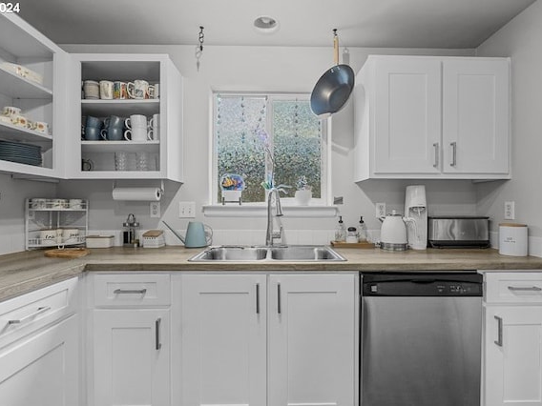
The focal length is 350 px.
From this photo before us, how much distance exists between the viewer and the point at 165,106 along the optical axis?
7.00ft

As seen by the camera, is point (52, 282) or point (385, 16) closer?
point (52, 282)

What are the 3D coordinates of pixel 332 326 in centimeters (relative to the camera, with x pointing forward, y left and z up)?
(173, -31, -62)

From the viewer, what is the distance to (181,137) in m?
2.44

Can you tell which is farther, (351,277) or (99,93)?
(99,93)

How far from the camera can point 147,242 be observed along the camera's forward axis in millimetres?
2321

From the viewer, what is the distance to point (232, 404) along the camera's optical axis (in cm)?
173

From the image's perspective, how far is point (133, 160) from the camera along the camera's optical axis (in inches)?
90.6

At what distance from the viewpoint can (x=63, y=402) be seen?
1.60 m

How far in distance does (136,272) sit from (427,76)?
2.00 meters

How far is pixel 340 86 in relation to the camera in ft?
7.41

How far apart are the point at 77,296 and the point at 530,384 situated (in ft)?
7.52

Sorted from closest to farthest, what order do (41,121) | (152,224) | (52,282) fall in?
(52,282) → (41,121) → (152,224)

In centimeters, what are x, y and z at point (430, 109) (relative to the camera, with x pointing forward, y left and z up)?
(208, -97, 57)

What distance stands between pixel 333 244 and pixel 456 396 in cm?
107

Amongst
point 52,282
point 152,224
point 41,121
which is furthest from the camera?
point 152,224

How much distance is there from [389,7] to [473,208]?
4.87ft

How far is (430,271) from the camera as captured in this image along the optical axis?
1.71 metres

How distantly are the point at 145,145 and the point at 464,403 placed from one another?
7.68 ft

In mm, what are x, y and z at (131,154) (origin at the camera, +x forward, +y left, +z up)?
(2334, 932, 322)

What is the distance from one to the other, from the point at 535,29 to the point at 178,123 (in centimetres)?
222

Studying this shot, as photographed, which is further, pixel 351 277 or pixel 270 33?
pixel 270 33

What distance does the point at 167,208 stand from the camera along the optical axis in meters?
2.47
